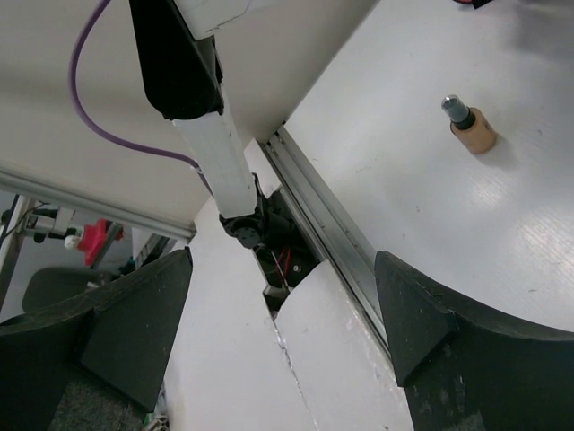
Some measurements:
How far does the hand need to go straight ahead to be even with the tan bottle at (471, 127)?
about 0.248m
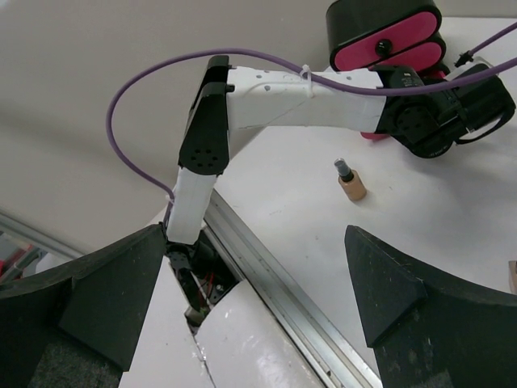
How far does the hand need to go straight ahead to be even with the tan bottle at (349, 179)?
about 0.293m
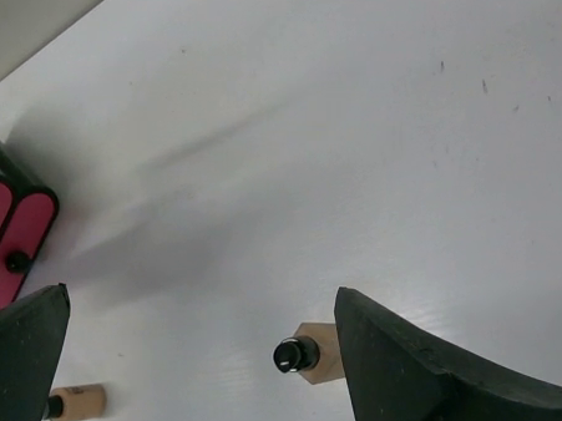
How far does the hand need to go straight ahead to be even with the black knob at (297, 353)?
about 0.064m
